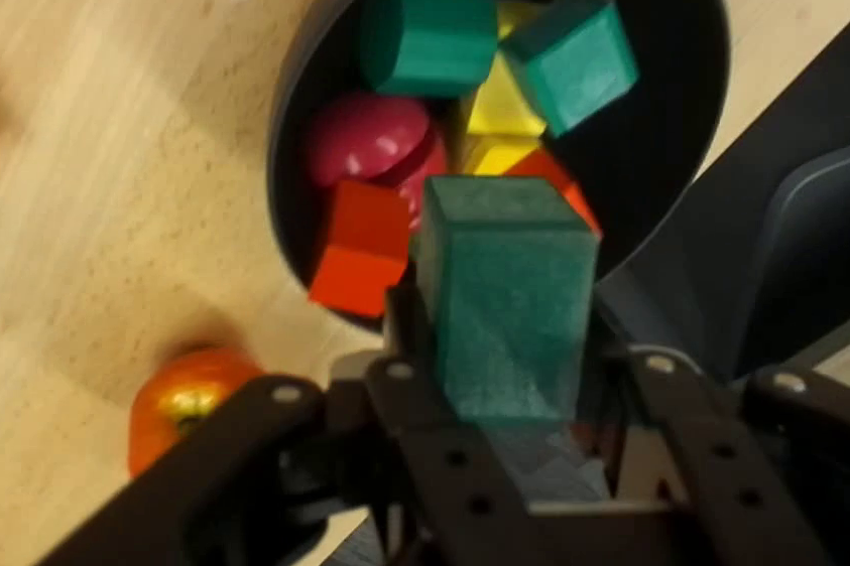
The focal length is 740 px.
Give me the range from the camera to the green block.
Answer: Somewhere near 140 millimetres.
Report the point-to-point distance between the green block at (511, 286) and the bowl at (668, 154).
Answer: Best guess: 184 millimetres.
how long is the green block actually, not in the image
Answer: Roughly 54 millimetres.
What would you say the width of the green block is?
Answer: I'd estimate 32 millimetres.
